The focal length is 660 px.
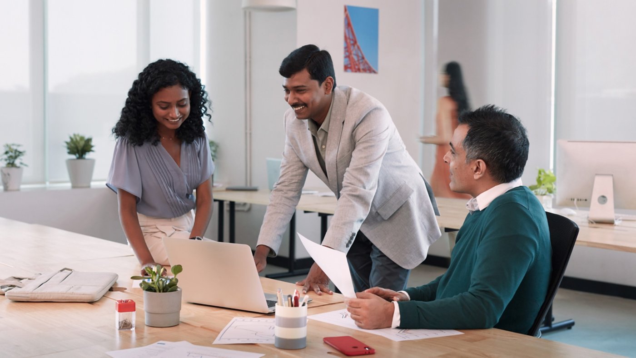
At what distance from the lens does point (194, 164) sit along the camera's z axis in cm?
273

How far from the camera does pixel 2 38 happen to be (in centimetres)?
557

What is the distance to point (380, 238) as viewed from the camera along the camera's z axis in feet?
8.58

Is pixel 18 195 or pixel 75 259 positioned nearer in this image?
pixel 75 259

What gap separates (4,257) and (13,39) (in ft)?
11.7

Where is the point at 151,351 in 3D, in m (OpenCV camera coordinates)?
(-0.36, 0.38, 1.44)

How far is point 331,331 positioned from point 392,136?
117cm

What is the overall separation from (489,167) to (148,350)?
966 millimetres

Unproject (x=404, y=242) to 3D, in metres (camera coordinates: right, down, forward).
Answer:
(0.34, 0.25, 2.61)

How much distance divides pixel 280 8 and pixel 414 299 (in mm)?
3704

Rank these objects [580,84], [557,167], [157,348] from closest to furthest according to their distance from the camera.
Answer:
[157,348]
[557,167]
[580,84]

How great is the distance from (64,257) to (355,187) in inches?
50.5

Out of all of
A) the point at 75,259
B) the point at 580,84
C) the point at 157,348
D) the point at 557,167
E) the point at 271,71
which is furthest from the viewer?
the point at 271,71

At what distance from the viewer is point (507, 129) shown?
1.72m

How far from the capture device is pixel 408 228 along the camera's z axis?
8.59ft

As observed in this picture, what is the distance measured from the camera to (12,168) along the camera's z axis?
17.6 ft

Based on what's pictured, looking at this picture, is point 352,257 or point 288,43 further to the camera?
point 288,43

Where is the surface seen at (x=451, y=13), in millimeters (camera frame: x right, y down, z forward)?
(1202, -1489, 5980)

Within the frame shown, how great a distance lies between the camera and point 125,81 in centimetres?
629

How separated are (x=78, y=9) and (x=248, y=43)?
1.54m

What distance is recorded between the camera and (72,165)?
5703 millimetres

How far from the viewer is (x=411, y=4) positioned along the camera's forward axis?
6.27m

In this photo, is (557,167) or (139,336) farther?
(557,167)
